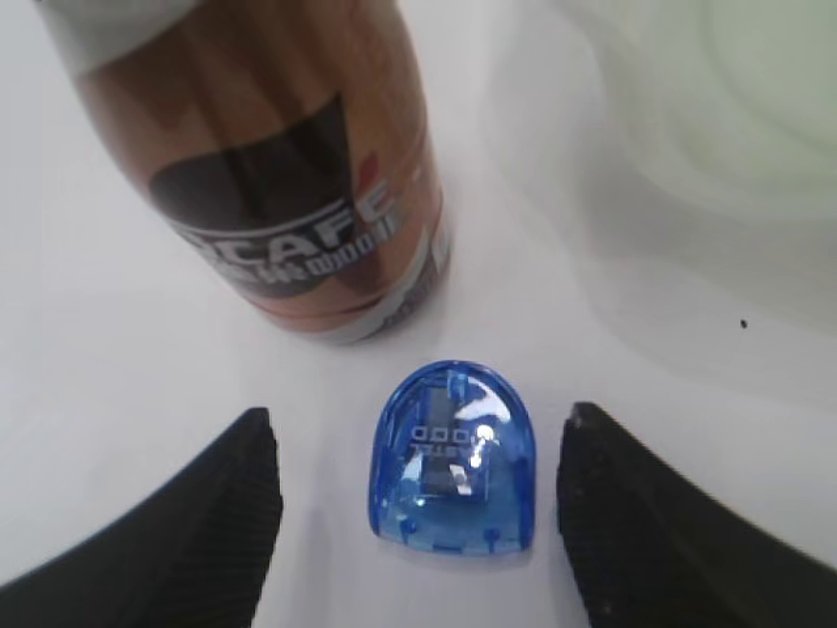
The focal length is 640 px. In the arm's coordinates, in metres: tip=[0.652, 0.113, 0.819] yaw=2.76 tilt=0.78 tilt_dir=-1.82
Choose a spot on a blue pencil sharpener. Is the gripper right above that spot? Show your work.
Blue pencil sharpener: pixel (453, 458)
Spot straight below the gripper: (426, 437)
Gap right in the picture ≈ 0.005 m
Gap up in the picture ≈ -0.004 m
Picture right, in the arm's axes = (cos(yaw), sin(yaw)) = (cos(2.76), sin(2.76)) = (-0.928, 0.372)
Picture up, in the arm's axes = (-sin(yaw), cos(yaw)) = (-0.372, -0.928)
Move = gap right × picture right + gap up × picture up = 0.005 × (-0.928, 0.372) + (-0.004) × (-0.372, -0.928) = (-0.003, 0.006) m
Target = tip + move = (0.652, 0.113) + (-0.003, 0.006) = (0.649, 0.119) m
Length of the move = √((-0.003)² + 0.006²) = 0.007 m
Lined up (within 0.02 m)? 0.007 < 0.02, so yes
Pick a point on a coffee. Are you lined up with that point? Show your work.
Coffee: pixel (288, 170)
Spot straight below the gripper: (426, 437)
Gap right in the picture ≈ -0.016 m
Gap up in the picture ≈ 0.034 m
Picture right, in the arm's axes = (cos(yaw), sin(yaw)) = (cos(2.76), sin(2.76)) = (-0.928, 0.372)
Picture up, in the arm's axes = (-sin(yaw), cos(yaw)) = (-0.372, -0.928)
Move = gap right × picture right + gap up × picture up = -0.016 × (-0.928, 0.372) + 0.034 × (-0.372, -0.928) = (0.002, -0.038) m
Target = tip + move = (0.652, 0.113) + (0.002, -0.038) = (0.654, 0.075) m
Length of the move = √(0.002² + (-0.038)²) = 0.038 m
Lined up (within 0.02 m)? 0.038 ≥ 0.02, so no
